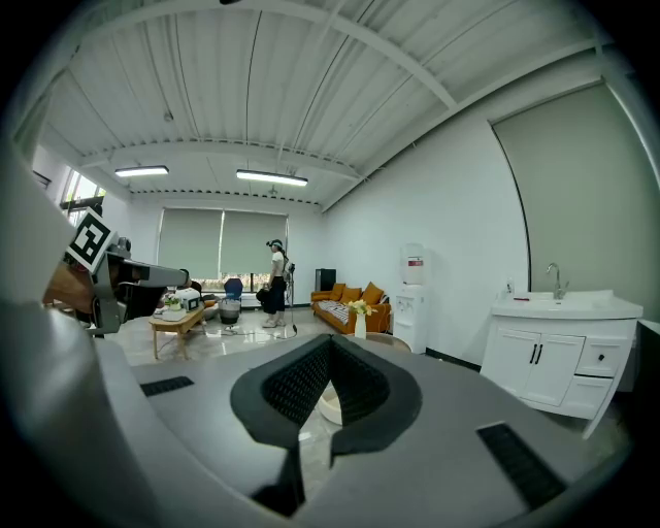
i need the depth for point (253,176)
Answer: roughly 87.1 in
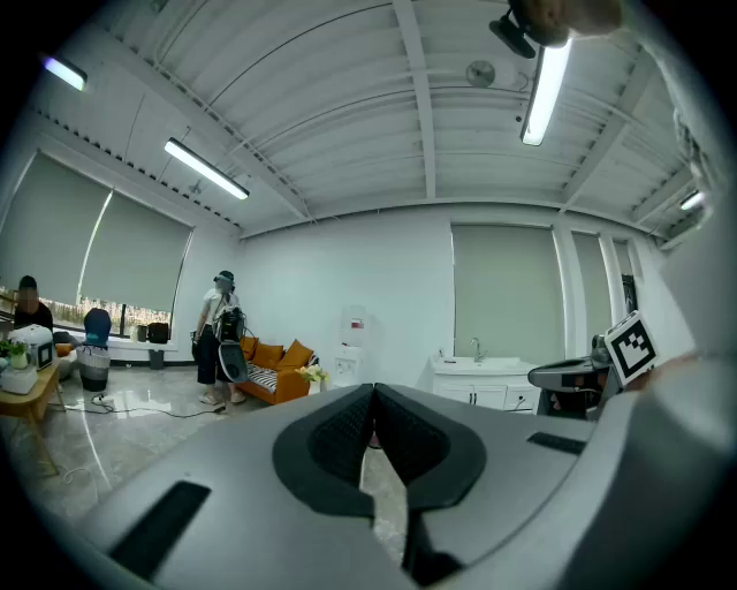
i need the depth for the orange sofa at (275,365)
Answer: roughly 83.7 in
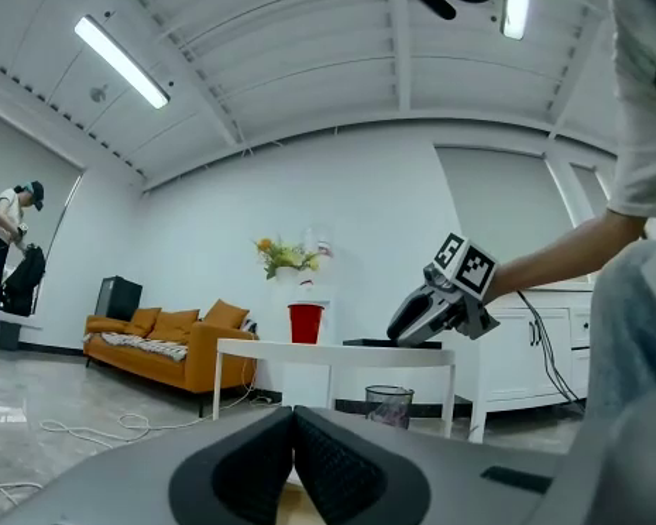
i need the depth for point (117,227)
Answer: roughly 90.7 in
